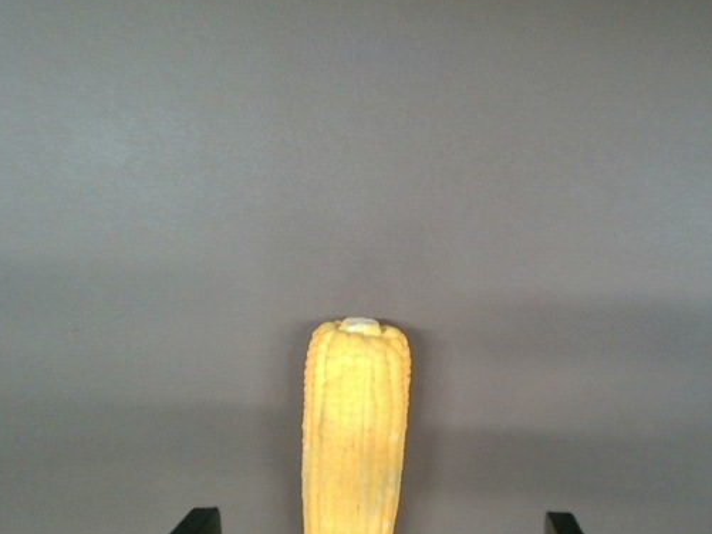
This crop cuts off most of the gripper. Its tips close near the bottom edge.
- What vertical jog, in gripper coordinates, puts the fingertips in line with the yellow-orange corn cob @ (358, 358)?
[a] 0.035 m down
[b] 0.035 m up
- [b] 0.035 m up
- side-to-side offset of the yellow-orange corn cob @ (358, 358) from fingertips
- 0.018 m left
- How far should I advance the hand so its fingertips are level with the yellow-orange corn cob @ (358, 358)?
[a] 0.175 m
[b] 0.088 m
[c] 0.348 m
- [b] 0.088 m
